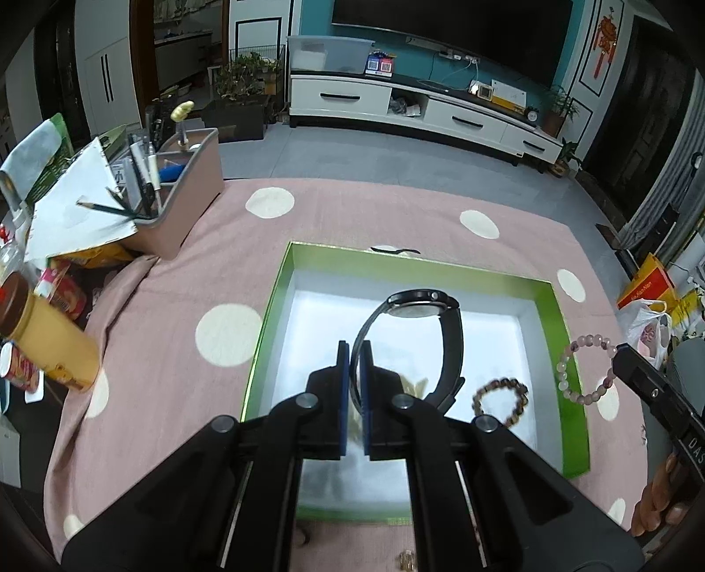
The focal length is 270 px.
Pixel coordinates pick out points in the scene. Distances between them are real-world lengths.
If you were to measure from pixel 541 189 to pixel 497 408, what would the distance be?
6.626 ft

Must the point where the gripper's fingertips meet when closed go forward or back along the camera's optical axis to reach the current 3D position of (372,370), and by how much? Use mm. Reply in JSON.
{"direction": "back", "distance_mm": 33}

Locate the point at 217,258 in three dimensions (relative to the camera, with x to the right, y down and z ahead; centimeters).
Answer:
(-16.3, -2.4, 29.7)

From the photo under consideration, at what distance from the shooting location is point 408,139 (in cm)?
162.2

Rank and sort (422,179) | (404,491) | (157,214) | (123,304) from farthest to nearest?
(422,179)
(157,214)
(123,304)
(404,491)

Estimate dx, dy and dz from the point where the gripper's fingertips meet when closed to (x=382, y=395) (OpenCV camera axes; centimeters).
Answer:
(1.0, 0.4, -4.8)

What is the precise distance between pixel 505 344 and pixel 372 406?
25.8cm

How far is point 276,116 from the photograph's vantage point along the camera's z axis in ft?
4.97

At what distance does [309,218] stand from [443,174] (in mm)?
1295

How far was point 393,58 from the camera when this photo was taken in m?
1.28

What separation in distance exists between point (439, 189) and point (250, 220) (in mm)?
1170

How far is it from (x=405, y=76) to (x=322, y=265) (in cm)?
186.0

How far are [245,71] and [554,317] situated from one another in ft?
6.16

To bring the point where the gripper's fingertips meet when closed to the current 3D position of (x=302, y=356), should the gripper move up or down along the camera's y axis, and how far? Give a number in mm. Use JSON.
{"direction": "down", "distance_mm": 37}

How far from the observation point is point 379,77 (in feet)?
4.24

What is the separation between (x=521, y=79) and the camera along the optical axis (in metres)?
1.32

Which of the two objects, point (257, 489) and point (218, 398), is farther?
point (218, 398)

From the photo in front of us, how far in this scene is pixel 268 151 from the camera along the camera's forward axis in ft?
4.36

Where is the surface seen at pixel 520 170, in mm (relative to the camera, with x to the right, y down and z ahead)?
(1291, -834, 1677)

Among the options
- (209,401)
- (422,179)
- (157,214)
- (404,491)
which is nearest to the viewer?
(404,491)

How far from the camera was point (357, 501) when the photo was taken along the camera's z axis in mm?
165

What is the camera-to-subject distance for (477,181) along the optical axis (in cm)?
142.3

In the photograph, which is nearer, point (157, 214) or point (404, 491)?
point (404, 491)

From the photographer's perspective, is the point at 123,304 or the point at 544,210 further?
the point at 544,210

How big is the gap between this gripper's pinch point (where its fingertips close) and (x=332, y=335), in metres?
0.13

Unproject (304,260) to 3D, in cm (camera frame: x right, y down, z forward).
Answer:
(-4.3, -1.7, 24.2)

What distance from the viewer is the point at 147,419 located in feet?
0.57
